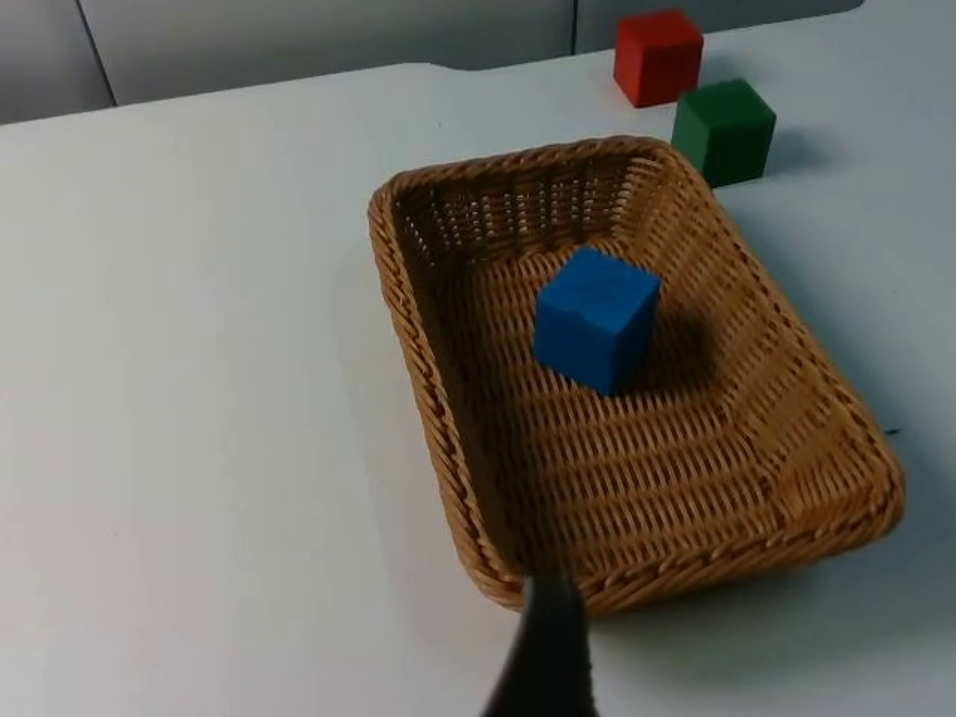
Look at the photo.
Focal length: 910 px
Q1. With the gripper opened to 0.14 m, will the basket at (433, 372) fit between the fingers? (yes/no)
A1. no

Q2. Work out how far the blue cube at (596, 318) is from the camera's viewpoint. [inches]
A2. 18.7 in

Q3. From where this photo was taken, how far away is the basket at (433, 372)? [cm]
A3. 45.3 cm

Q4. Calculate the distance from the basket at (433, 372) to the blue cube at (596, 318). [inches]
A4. 3.6 in

